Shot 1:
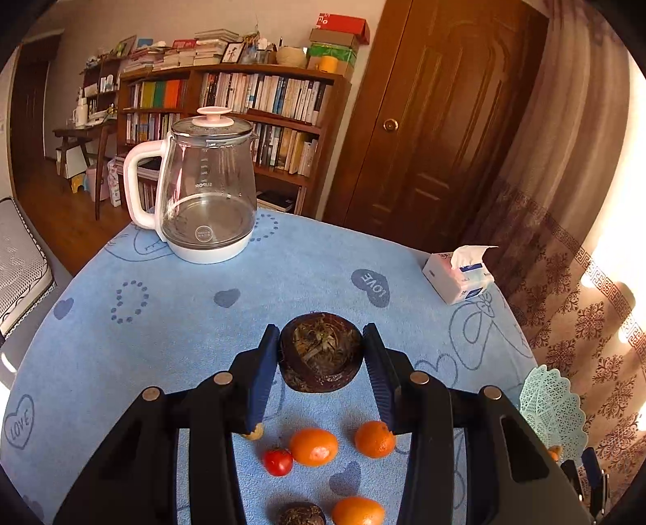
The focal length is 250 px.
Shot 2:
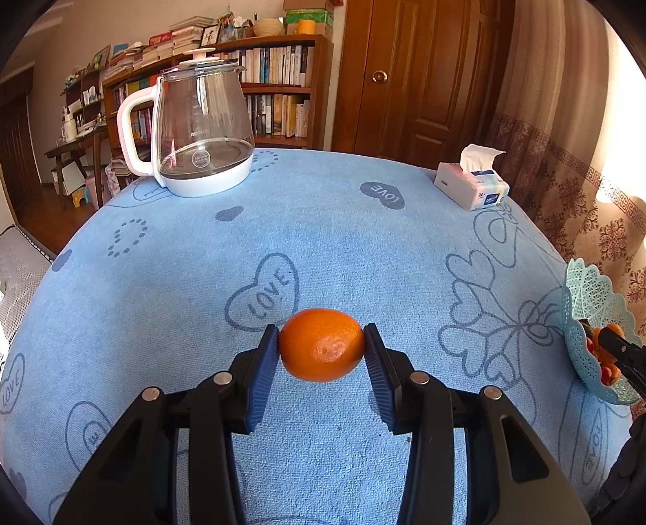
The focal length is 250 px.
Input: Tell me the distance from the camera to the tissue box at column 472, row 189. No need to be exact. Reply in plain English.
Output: From the lens, the tissue box at column 472, row 189 is about 33cm away.
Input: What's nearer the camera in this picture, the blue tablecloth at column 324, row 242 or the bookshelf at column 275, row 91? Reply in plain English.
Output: Of the bookshelf at column 275, row 91 and the blue tablecloth at column 324, row 242, the one nearer the lens is the blue tablecloth.
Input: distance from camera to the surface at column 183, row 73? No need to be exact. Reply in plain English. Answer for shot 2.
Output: The estimated depth of the surface at column 183, row 73 from the camera is 20cm.
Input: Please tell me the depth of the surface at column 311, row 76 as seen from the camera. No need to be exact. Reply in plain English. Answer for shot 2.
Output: The estimated depth of the surface at column 311, row 76 from the camera is 88cm.
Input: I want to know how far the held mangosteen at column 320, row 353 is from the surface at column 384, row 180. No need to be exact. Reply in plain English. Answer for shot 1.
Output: The held mangosteen at column 320, row 353 and the surface at column 384, row 180 are 129cm apart.
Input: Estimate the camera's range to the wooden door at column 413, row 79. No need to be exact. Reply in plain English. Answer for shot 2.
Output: The distance between the lens and the wooden door at column 413, row 79 is 93cm.
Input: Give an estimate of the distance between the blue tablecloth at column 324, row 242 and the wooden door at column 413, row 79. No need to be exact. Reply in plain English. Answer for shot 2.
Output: Measured point to point, the blue tablecloth at column 324, row 242 and the wooden door at column 413, row 79 are 120cm apart.
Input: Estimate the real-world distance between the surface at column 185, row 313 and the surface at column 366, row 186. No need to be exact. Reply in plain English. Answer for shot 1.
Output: The segment joining the surface at column 185, row 313 and the surface at column 366, row 186 has a length of 121cm.
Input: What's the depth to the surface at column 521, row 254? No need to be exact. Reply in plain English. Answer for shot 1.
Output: Seen from the camera, the surface at column 521, row 254 lies at a depth of 78cm.
